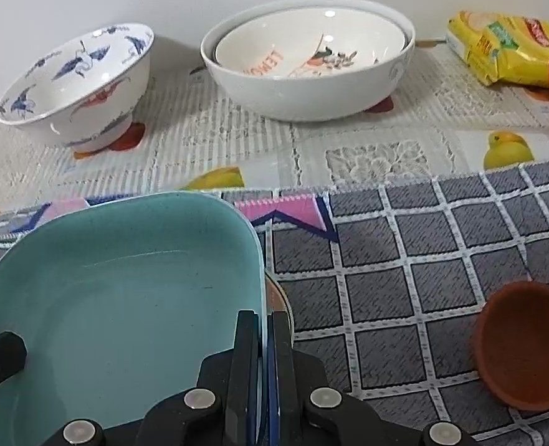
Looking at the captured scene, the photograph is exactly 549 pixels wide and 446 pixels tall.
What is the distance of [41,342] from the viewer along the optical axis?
14.7 cm

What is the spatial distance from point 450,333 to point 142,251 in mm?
155

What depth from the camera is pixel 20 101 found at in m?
0.294

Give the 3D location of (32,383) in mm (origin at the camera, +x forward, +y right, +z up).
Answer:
(134, -106, -71)

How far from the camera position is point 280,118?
0.270m

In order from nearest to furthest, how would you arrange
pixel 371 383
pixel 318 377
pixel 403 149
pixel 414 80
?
pixel 318 377 < pixel 371 383 < pixel 403 149 < pixel 414 80

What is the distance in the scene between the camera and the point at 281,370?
0.284ft

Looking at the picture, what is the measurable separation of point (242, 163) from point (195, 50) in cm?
18.3

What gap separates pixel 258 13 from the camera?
330 millimetres

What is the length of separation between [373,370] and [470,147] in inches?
6.91

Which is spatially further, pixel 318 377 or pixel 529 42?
pixel 529 42

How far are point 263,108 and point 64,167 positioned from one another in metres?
0.187

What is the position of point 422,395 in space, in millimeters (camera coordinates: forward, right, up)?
(156, 69, -80)

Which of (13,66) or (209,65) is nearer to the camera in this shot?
(209,65)

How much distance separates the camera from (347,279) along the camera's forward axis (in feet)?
0.658

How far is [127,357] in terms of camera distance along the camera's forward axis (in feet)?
0.452

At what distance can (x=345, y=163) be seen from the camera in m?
0.251

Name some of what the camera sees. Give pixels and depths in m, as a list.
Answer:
- patterned table cover [316,156]: 0.260 m
- brown cup [531,352]: 0.142 m
